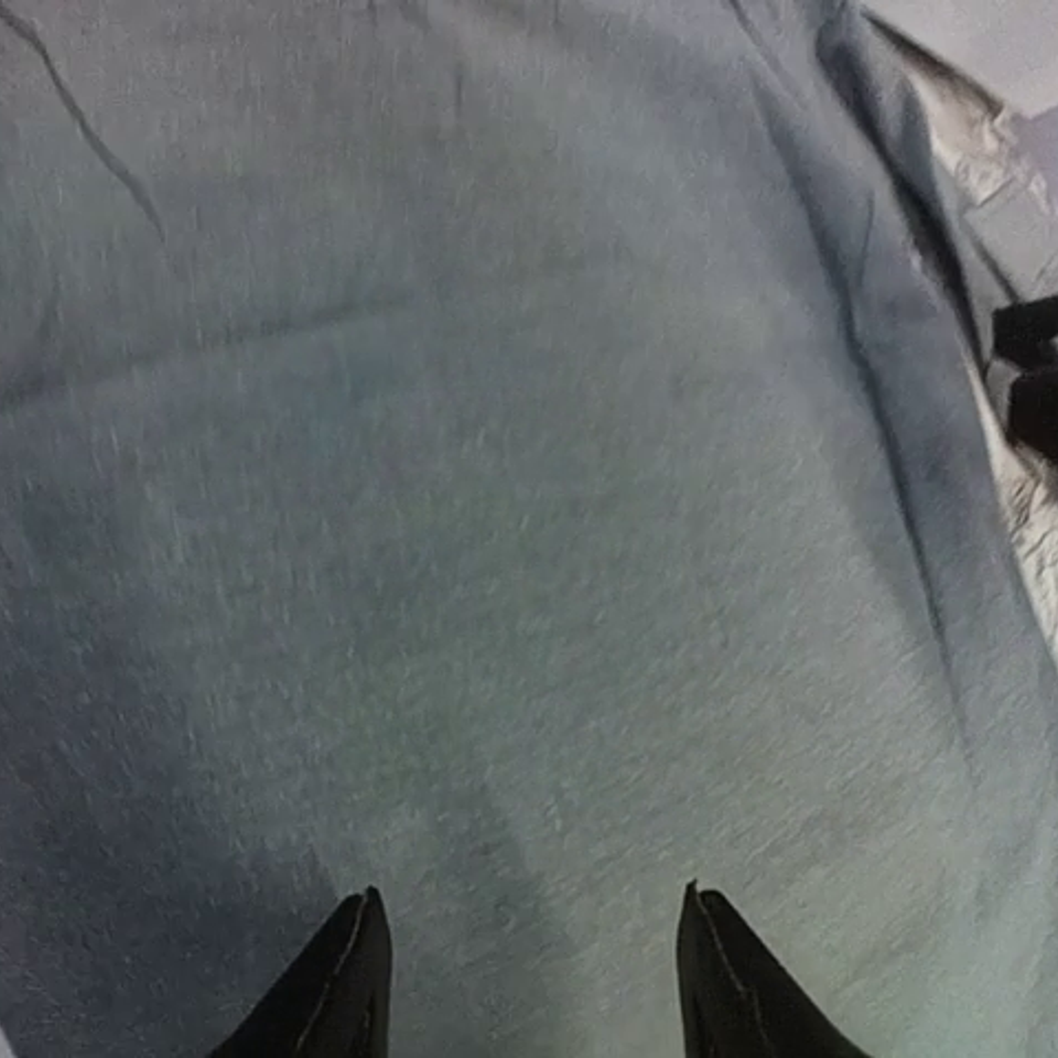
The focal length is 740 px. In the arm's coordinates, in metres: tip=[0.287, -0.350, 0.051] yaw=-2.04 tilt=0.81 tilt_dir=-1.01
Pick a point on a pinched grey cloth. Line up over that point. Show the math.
Pinched grey cloth: pixel (397, 439)
Spot straight below the gripper: (441, 883)
Error right in the image: about -0.009 m
Error up in the image: about 0.082 m
Image right, in the arm's axes = (cos(yaw), sin(yaw)) = (cos(-2.04), sin(-2.04)) = (-0.452, -0.892)
Image up, in the arm's axes = (-sin(yaw), cos(yaw)) = (0.892, -0.452)
Move = error right * image right + error up * image up = -0.009 * (-0.452, -0.892) + 0.082 * (0.892, -0.452) = (0.077, -0.029) m
Target = tip + move = (0.287, -0.350) + (0.077, -0.029) = (0.364, -0.379) m
Distance to move = sqrt(0.077^2 + (-0.029)^2) = 0.082 m
Lined up to begin with (within 0.02 m)? 0.082 >= 0.02, so no
